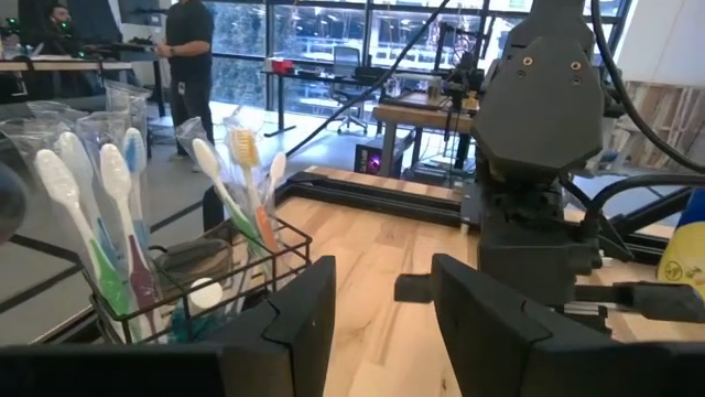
sideways move needed to align with the blue brush seen at [133, 143]? -> Left 159 mm
How much more forward travel do the fingers need to be level with the blue brush seen at [133, 143]? -> 140 mm
Which direction, up or down in its own view, must the hand go to point right at the blue brush seen at [133, 143]? -> Up
